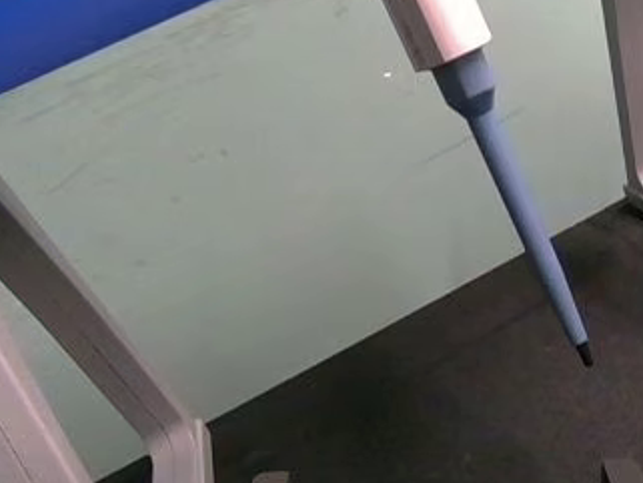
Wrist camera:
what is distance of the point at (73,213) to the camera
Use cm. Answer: about 67.2 centimeters
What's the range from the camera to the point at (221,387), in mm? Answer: about 761 millimeters
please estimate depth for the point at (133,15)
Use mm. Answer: about 249 millimeters
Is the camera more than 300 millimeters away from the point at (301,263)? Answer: yep
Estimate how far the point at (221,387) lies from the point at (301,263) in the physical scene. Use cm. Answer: about 14.0 centimeters
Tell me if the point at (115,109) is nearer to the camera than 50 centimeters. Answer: nope
